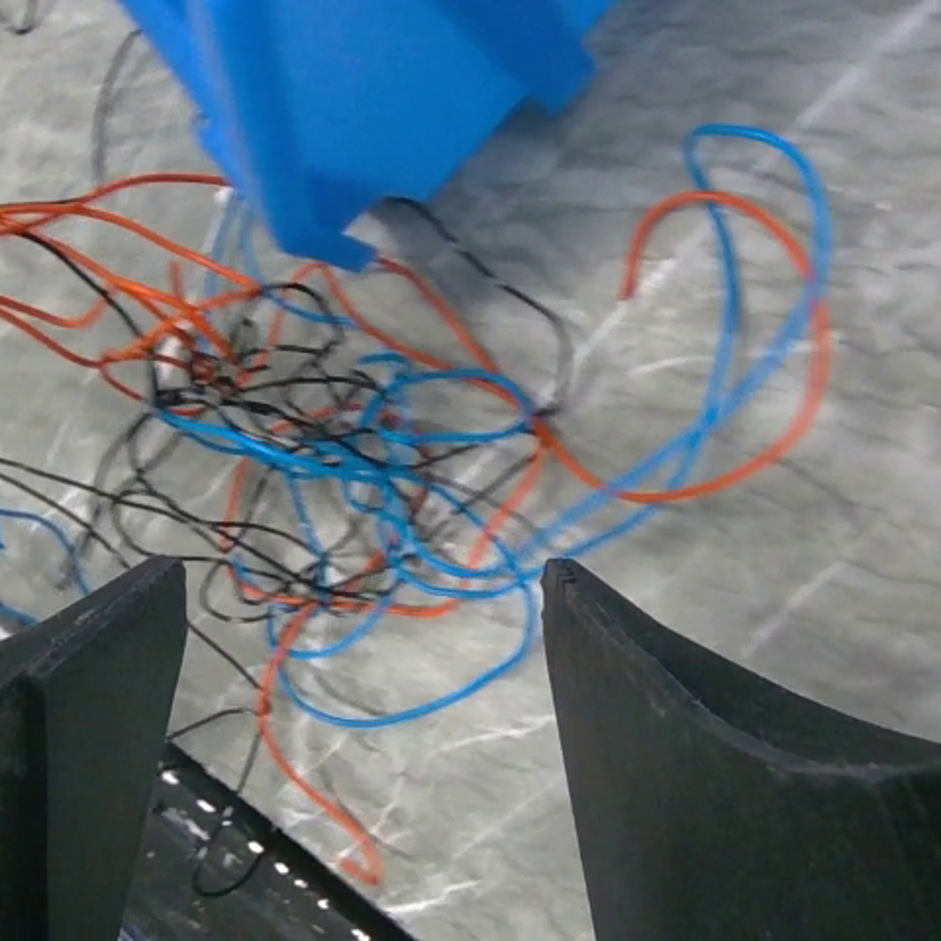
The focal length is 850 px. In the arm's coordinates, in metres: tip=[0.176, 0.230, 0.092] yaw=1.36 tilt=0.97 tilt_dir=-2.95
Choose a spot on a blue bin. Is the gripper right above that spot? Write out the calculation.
Blue bin: pixel (349, 93)
Going straight down, the gripper lands at: (529, 535)
Gap right in the picture ≈ -0.009 m
Gap up in the picture ≈ 0.091 m
Picture right, in the arm's axes = (cos(yaw), sin(yaw)) = (cos(1.36), sin(1.36)) = (0.209, 0.978)
Picture up, in the arm's axes = (-sin(yaw), cos(yaw)) = (-0.978, 0.209)
Move = gap right × picture right + gap up × picture up = -0.009 × (0.209, 0.978) + 0.091 × (-0.978, 0.209) = (-0.091, 0.010) m
Goal = tip + move = (0.176, 0.230) + (-0.091, 0.010) = (0.085, 0.240) m
Distance to move = √((-0.091)² + 0.010²) = 0.092 m
Lined up (within 0.02 m)? 0.092 ≥ 0.02, so no
